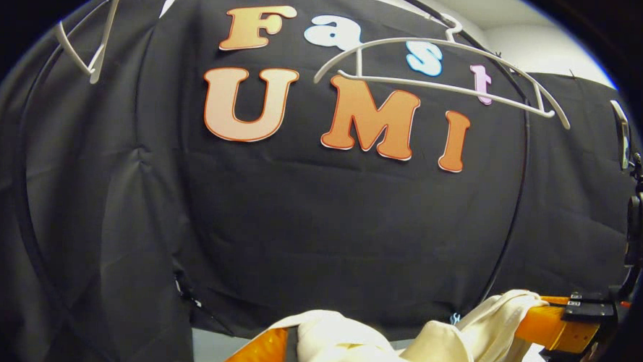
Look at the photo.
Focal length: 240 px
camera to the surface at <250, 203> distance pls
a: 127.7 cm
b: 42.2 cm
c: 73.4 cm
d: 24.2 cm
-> c: 73.4 cm
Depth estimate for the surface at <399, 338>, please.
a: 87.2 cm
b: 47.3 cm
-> a: 87.2 cm
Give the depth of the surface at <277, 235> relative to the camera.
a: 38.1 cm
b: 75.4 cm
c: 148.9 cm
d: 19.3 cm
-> b: 75.4 cm
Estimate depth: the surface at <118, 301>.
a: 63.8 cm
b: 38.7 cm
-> b: 38.7 cm
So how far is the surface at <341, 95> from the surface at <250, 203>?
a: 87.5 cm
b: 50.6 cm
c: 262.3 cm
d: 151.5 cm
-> b: 50.6 cm
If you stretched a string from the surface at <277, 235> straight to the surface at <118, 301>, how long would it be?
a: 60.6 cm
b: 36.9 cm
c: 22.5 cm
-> a: 60.6 cm
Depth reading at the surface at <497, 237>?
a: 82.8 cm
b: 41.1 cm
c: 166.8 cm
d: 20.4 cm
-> a: 82.8 cm
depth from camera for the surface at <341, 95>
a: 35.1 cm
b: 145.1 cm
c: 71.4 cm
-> c: 71.4 cm
